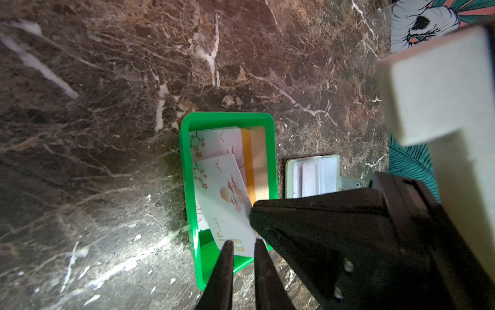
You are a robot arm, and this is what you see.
**Give the lateral move that would center the gripper on the bright green plastic tray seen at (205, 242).**
The off-center distance of the bright green plastic tray from the gripper centerline is 36 mm left.

**how far forward must the claw go to be level with the bright green plastic tray**
The bright green plastic tray lies ahead of the gripper tips, along the gripper axis, by 57 mm.

